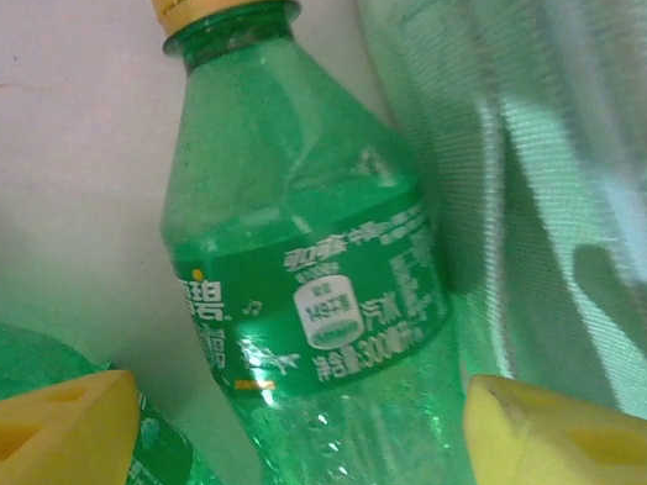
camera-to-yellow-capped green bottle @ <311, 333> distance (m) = 0.091
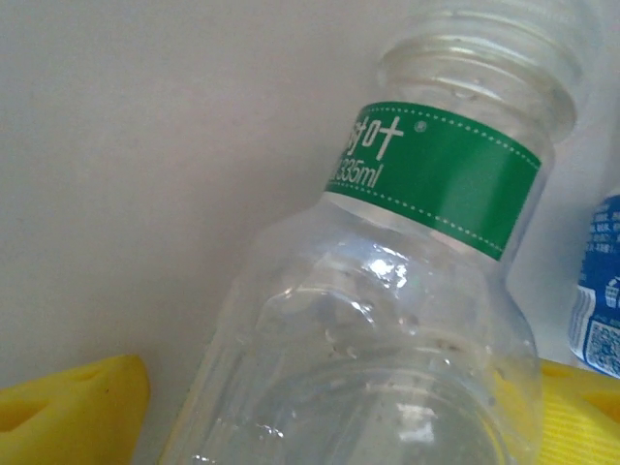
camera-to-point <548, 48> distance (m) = 0.111
